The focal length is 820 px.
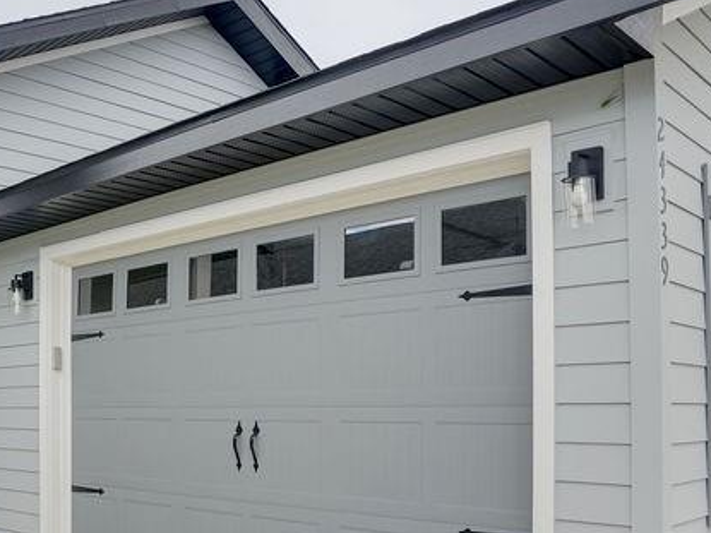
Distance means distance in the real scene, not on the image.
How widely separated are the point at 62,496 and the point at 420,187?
3.55m

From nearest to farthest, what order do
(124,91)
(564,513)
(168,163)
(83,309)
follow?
(564,513) < (168,163) < (83,309) < (124,91)

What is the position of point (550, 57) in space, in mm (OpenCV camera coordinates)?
(730, -780, 3456)

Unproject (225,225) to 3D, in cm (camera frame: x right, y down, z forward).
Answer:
(-79, -23, 491)

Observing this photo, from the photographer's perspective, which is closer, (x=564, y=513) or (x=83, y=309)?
(x=564, y=513)

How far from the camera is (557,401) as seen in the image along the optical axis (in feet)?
11.4

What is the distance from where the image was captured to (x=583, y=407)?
3.40 m

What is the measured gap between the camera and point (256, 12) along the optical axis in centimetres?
859

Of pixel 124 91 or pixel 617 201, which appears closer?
pixel 617 201

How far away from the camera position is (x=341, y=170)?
170 inches

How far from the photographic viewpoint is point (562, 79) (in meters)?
3.64

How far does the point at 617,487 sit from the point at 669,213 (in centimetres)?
111

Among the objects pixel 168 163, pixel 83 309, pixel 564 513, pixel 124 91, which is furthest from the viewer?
pixel 124 91

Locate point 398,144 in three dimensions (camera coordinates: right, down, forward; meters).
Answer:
(0.18, -0.56, 4.14)

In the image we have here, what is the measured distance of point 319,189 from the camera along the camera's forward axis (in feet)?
14.4

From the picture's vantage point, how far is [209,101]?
28.5 ft

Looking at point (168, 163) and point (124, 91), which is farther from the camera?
point (124, 91)

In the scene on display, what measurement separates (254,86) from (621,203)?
647cm

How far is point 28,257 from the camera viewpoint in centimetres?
607

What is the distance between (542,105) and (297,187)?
1352 millimetres

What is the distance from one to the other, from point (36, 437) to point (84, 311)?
102 centimetres

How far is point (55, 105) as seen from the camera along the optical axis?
730 centimetres

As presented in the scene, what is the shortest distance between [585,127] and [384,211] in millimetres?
1079
